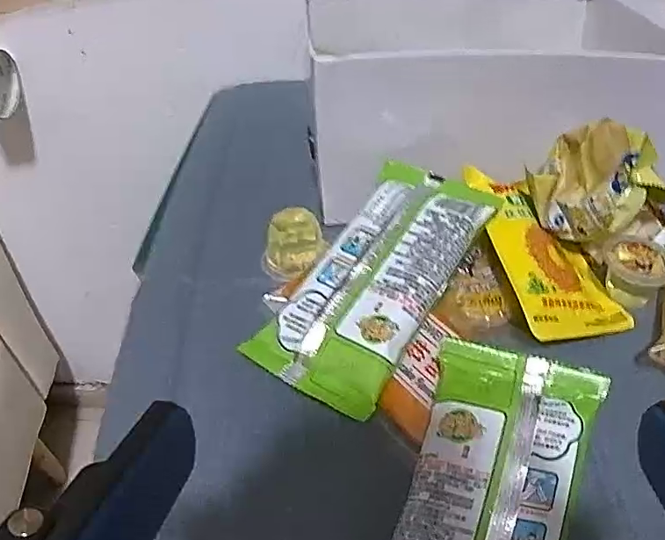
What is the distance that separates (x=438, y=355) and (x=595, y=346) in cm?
10.2

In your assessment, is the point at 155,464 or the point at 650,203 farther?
the point at 650,203

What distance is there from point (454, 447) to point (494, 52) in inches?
8.64

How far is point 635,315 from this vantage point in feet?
0.932

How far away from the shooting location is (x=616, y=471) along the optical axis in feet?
0.707

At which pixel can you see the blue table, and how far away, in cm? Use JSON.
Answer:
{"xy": [220, 519], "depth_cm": 22.0}

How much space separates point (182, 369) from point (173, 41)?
0.386 m

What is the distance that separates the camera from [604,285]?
303 mm

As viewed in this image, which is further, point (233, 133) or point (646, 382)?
point (233, 133)

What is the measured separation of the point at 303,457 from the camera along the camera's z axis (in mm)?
241

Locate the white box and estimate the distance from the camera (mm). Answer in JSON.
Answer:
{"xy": [502, 97], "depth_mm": 304}

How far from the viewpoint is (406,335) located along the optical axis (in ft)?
0.828

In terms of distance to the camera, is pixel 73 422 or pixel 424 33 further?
pixel 73 422

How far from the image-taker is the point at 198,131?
48.7 cm

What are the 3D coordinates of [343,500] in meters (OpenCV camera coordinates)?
(0.002, 0.101, 0.224)

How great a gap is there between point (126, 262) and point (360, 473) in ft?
1.941

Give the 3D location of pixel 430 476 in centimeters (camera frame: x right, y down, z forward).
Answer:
(3.7, 8.2, 20.1)

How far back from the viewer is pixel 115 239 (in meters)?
0.700

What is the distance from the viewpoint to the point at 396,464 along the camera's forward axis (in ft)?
0.767
